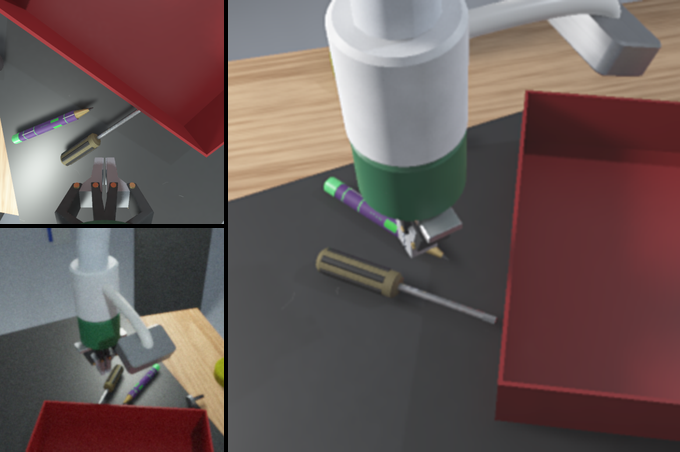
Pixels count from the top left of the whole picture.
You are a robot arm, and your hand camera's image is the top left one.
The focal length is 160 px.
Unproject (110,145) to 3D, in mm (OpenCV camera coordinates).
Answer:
(-3, 52, 249)

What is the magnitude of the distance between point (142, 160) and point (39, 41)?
223 mm

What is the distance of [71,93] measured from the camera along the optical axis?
21.0cm

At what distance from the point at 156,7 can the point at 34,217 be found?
420 mm

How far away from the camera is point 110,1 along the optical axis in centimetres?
16.4

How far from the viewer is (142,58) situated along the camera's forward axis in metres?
0.19

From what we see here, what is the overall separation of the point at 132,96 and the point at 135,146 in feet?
0.36

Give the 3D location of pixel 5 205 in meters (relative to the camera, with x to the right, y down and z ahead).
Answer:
(-0.212, 0.186, 0.310)

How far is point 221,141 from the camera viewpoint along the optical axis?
17.5cm

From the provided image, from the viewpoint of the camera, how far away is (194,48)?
18.7 centimetres

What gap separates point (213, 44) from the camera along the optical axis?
0.18 m

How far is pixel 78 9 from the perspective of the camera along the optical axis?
166 mm

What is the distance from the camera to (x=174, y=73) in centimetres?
19.9

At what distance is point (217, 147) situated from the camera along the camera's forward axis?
17.5 cm

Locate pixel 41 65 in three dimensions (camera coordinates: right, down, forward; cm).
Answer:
(-8.6, -5.7, 19.2)
